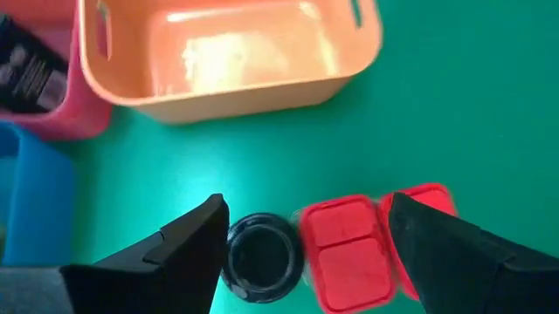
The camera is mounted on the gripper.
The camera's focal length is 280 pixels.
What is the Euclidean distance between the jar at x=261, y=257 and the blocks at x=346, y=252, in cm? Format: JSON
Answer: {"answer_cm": 5.6}
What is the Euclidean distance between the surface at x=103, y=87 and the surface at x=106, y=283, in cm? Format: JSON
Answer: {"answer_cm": 18.3}
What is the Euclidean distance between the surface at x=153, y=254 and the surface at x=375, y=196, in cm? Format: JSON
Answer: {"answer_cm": 23.5}
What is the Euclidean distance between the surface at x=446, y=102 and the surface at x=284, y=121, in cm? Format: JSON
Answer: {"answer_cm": 17.3}
